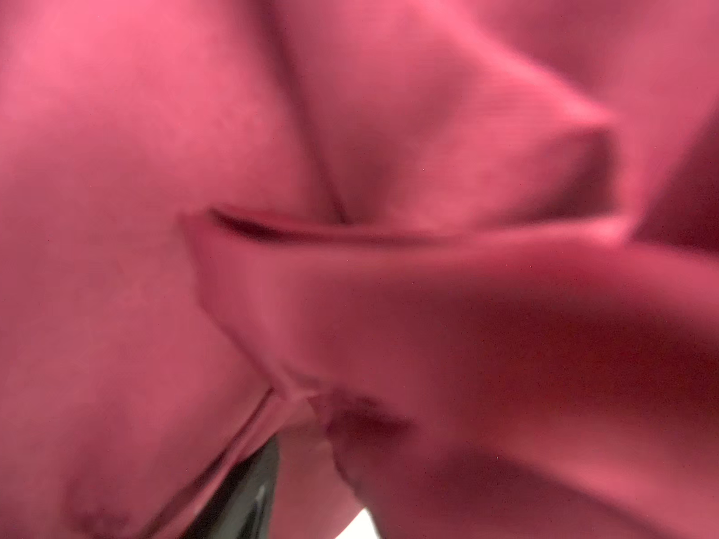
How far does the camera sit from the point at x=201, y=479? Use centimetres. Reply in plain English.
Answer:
Relative to the camera, the point at x=201, y=479 sits at a depth of 7.2 centimetres.
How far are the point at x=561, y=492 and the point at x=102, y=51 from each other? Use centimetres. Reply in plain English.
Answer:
The actual distance between the point at x=561, y=492 and the point at x=102, y=51 is close to 11.4 centimetres.
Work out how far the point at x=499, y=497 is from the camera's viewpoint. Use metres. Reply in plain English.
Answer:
In this image, the depth of the point at x=499, y=497 is roughly 0.064 metres.
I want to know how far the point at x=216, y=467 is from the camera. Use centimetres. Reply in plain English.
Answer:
The range from the camera to the point at x=216, y=467 is 7.3 centimetres.
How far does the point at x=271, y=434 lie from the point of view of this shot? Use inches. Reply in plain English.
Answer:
From the lens, the point at x=271, y=434 is about 3.1 inches away.
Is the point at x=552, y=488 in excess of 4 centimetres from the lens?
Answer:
yes
